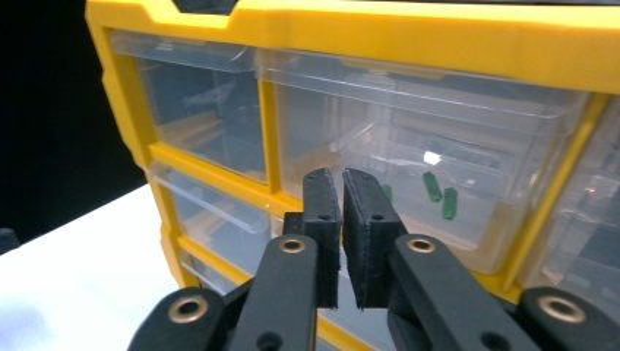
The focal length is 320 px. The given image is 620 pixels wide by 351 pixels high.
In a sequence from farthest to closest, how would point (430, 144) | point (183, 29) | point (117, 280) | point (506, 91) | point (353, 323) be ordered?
point (117, 280), point (353, 323), point (183, 29), point (430, 144), point (506, 91)

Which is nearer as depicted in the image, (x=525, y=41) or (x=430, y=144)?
(x=525, y=41)

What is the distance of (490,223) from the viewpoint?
120 millimetres

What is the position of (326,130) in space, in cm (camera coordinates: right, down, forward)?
(0.8, -2.1, 14.5)

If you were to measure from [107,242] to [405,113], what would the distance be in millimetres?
480

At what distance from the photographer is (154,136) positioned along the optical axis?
240 millimetres

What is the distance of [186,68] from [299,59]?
91 millimetres

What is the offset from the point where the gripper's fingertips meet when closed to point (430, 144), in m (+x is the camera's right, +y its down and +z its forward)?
(0.038, -0.021, 0.009)

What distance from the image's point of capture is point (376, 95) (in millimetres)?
112

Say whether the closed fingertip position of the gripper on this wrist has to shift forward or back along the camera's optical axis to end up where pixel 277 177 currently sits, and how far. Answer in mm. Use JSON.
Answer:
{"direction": "forward", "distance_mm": 65}

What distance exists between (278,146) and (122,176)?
2.408ft

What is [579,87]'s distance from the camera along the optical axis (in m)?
0.08

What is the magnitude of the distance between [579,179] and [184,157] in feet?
0.70

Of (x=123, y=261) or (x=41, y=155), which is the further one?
(x=41, y=155)

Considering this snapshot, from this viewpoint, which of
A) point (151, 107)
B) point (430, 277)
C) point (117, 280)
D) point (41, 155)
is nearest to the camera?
point (430, 277)

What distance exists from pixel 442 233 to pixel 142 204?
0.52 m

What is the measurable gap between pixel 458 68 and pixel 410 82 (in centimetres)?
1.8

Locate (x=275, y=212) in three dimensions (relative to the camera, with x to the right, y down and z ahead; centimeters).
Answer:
(-1.9, 2.1, 18.4)

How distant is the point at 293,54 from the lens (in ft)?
0.42

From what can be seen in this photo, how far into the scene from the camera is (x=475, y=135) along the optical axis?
4.30 inches

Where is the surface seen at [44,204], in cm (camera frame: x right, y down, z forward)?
(-54.1, 5.7, 64.5)

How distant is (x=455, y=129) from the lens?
11.3 cm

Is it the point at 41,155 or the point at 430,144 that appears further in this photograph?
the point at 41,155

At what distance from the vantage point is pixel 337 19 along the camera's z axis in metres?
0.11

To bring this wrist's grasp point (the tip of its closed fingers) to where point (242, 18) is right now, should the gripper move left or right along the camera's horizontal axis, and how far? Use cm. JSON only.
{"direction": "left", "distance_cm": 3.6}

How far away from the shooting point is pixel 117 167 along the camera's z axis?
75.1cm

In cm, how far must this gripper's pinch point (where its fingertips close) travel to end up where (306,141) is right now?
5.2
